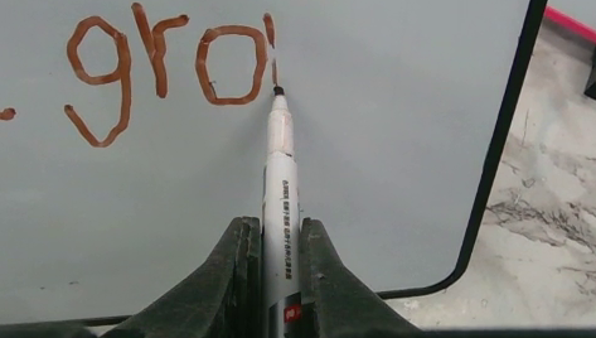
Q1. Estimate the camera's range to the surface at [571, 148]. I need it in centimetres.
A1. About 32.1 cm

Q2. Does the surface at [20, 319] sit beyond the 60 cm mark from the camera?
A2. No

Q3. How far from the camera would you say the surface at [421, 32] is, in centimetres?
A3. About 17.2 cm

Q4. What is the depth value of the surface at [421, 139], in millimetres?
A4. About 201 mm

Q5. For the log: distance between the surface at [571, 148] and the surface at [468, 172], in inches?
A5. About 5.6 in

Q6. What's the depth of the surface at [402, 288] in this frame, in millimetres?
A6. About 264 mm

